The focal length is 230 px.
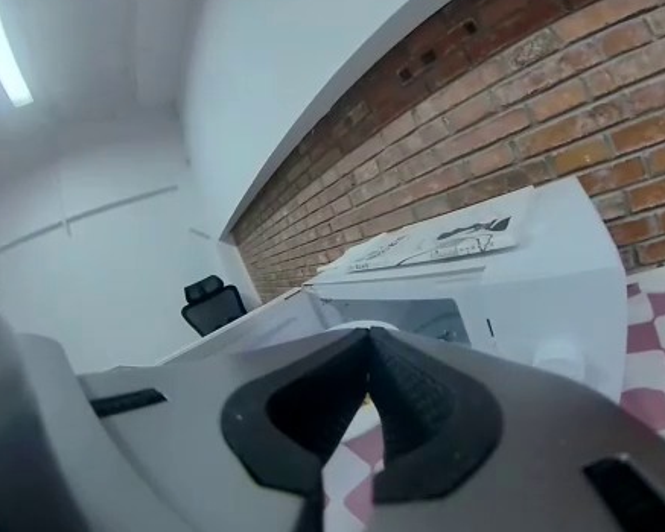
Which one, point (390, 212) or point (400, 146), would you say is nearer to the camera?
point (400, 146)

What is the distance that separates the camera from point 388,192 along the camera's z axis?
645 mm

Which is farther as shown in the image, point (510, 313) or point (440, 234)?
point (440, 234)

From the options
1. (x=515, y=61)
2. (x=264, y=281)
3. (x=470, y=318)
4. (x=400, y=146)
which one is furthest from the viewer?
(x=264, y=281)

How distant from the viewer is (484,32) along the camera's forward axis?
9.86 inches

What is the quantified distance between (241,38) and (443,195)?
105.4cm

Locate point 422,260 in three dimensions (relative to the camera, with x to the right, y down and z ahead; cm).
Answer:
(9.2, -0.3, 22.7)

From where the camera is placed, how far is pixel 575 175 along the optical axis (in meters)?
0.27

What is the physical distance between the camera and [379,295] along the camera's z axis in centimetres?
28.6

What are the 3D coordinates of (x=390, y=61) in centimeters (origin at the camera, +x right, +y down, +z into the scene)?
(13.2, -52.7, 43.6)

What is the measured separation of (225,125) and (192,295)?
1.42 meters

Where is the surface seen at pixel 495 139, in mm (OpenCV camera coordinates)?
(342, -260, 359)

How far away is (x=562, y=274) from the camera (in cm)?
9.7

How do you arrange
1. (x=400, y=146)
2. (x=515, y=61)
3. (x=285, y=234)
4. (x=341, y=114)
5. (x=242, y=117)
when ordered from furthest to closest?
1. (x=285, y=234)
2. (x=242, y=117)
3. (x=341, y=114)
4. (x=400, y=146)
5. (x=515, y=61)

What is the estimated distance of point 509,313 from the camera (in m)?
0.13

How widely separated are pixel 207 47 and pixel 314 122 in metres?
1.15

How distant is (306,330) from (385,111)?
575 millimetres

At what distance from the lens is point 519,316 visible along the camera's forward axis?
5.05 inches

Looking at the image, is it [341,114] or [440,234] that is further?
[341,114]

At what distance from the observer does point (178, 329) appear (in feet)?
7.11

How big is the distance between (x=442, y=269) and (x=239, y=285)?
98.18 inches

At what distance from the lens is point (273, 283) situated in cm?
188.2

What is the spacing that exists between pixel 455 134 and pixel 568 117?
0.25 meters
